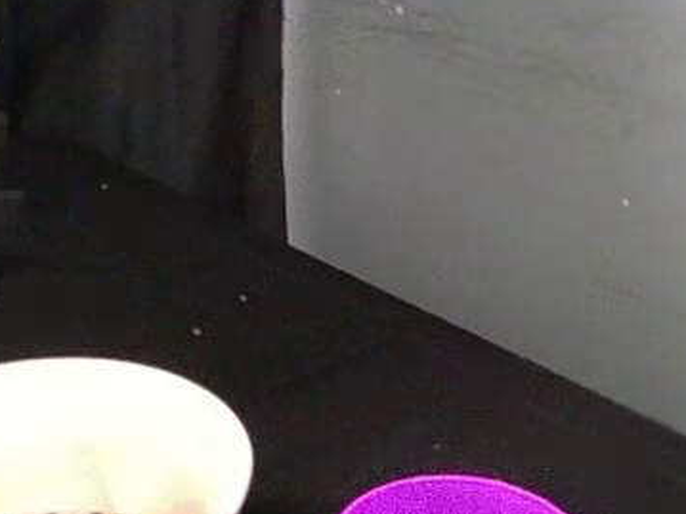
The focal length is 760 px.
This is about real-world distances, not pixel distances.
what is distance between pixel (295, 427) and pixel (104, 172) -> Roughly 45.6 cm in a straight line.
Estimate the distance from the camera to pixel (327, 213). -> 103.1 cm or so.
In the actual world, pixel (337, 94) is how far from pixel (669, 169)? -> Approximately 44.0 cm.
